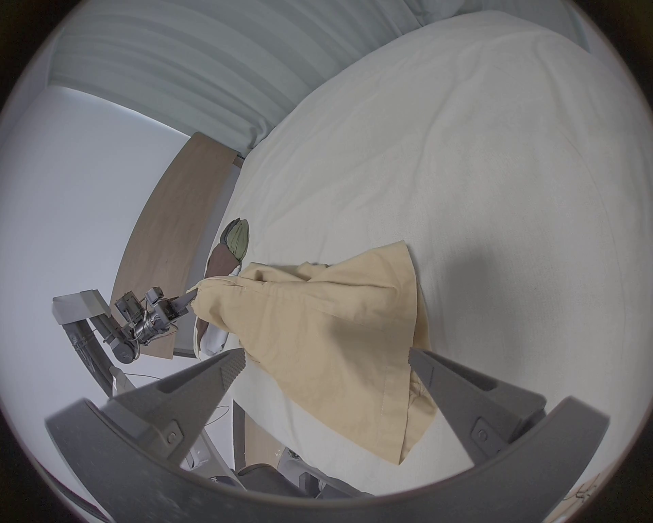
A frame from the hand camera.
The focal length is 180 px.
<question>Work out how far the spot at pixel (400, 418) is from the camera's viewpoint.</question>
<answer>4.3 in</answer>
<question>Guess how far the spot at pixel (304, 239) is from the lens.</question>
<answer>13.4 in</answer>
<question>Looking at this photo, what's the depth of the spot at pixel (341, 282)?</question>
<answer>7.5 in</answer>
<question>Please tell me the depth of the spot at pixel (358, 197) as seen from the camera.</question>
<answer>10.7 in</answer>
